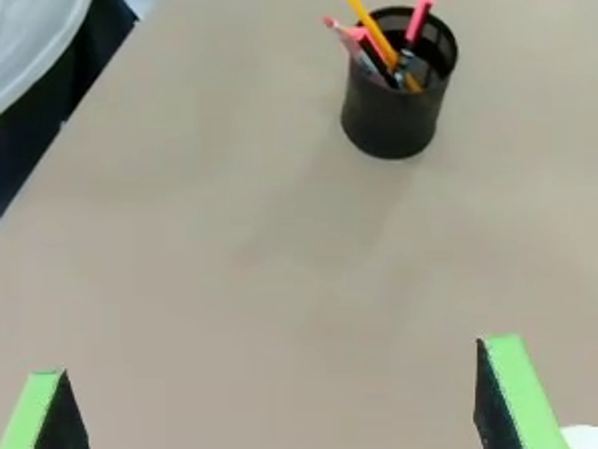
[INFO] depth reading for the spot at (x=250, y=135) (millimetres): 609
[INFO] line length the spot at (x=476, y=65) to the spot at (x=425, y=172) (millimetres): 125
[INFO] depth reading for the spot at (x=425, y=172) (millimetres): 599
[INFO] the spot at (x=476, y=65) vs the spot at (x=510, y=290) nearer: spot at (x=510, y=290)
[INFO] range to the spot at (x=512, y=315) (millimetres): 548
[INFO] the spot at (x=530, y=270) depth value (millimetres): 564
[INFO] the spot at (x=526, y=170) range from camera (millimetres): 601
